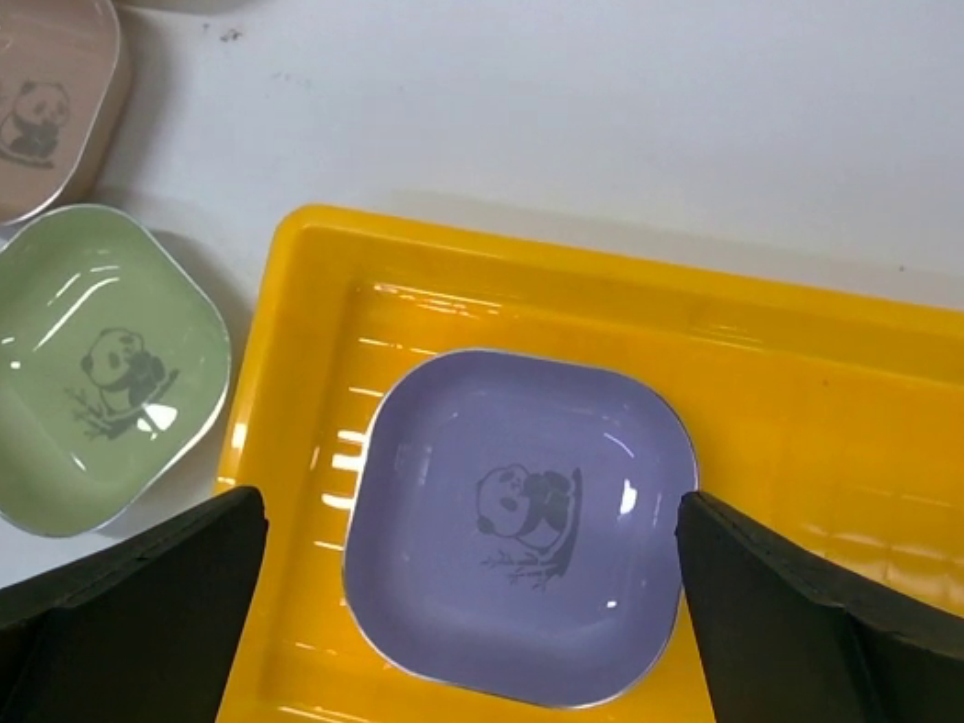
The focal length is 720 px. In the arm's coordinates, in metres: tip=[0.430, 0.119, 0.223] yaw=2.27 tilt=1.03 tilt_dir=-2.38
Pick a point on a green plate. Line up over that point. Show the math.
Green plate: pixel (72, 371)
Going straight down, the gripper lands at: (528, 516)
Gap right in the image ≈ -0.241 m
Gap up in the image ≈ 0.075 m
Image right, in the arm's axes = (cos(yaw), sin(yaw)) = (cos(2.27), sin(2.27)) = (-0.644, 0.765)
Image up, in the arm's axes = (-sin(yaw), cos(yaw)) = (-0.765, -0.644)
Move = gap right × image right + gap up × image up = -0.241 × (-0.644, 0.765) + 0.075 × (-0.765, -0.644) = (0.098, -0.233) m
New position = tip + move = (0.430, 0.119) + (0.098, -0.233) = (0.528, -0.114) m
Distance to move = √(0.098² + (-0.233)²) = 0.253 m
Already lined up (within 0.02 m)? 0.253 ≥ 0.02, so no
